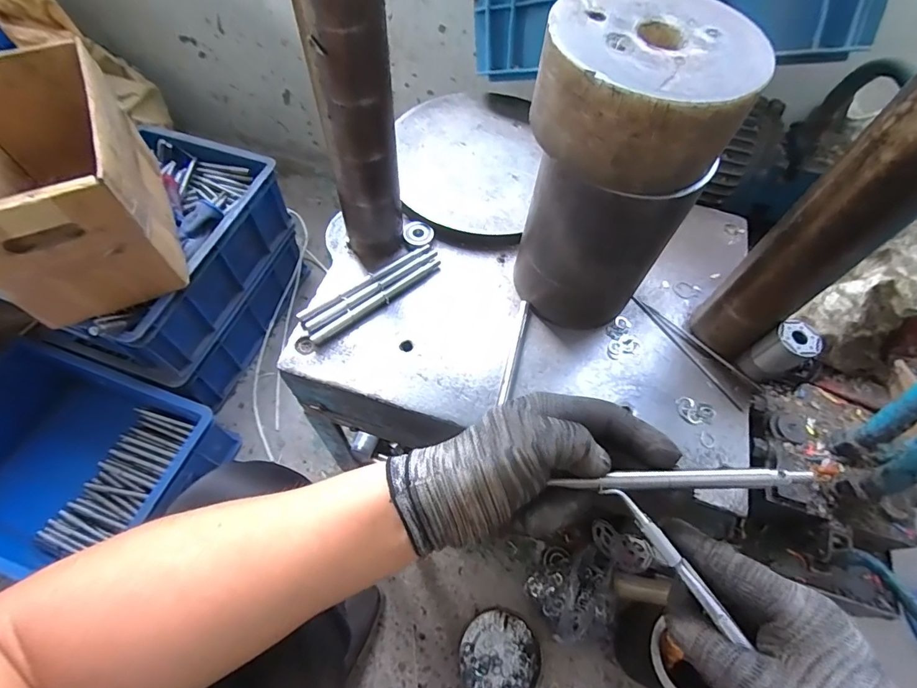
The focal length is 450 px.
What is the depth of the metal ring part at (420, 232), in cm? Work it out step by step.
Opposite edges: (402, 234), (434, 234)
True size: about 3.7 cm
Apparent size = 434 - 402 = 32 px
Depth = focal length * true size / apparent size = 450 * 3.7 / 32 = 52.0 cm
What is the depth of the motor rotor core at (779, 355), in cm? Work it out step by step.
Opposite edges: (749, 378), (812, 327)
True size: about 7.7 cm
Apparent size = sqrt((812 - 749)^2 + (378 - 327)^2) = 81 px
Depth = focal length * true size / apparent size = 450 * 7.7 / 81 = 42.8 cm
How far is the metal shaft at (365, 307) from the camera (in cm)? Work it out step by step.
Opposite edges: (310, 343), (439, 261)
True size: about 16.5 cm
Apparent size = sqrt((439 - 310)^2 + (343 - 261)^2) = 153 px
Depth = focal length * true size / apparent size = 450 * 16.5 / 153 = 48.5 cm
